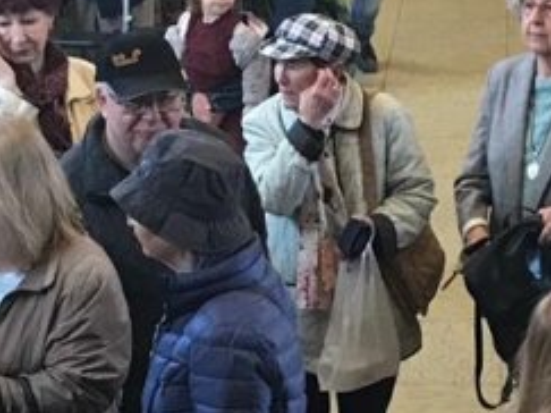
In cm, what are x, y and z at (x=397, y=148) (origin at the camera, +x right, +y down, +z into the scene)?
(29, -14, 463)

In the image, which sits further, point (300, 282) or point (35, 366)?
point (300, 282)

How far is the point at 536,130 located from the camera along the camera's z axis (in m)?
4.68

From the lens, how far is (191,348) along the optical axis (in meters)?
3.32

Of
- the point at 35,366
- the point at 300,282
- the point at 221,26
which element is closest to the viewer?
the point at 35,366

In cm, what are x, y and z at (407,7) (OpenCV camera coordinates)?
(76, -115, 1138)

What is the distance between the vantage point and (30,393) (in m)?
3.58

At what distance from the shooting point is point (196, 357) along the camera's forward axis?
331 cm

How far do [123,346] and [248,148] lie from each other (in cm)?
105

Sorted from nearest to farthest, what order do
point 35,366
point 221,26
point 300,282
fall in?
point 35,366 < point 300,282 < point 221,26

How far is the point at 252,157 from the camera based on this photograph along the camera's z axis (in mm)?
4569

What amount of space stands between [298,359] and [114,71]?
38.9 inches

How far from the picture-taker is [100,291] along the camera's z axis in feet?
12.0

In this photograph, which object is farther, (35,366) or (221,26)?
(221,26)

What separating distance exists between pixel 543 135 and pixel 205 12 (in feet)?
4.40

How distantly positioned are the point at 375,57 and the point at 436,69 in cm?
32

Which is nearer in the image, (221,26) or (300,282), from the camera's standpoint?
(300,282)

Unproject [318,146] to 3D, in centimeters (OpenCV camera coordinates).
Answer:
(10, -14, 446)

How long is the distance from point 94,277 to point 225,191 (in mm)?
419

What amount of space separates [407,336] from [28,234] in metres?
1.34

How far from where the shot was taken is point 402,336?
4.68 metres

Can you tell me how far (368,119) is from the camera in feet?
15.1

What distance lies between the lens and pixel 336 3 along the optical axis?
19.8 feet
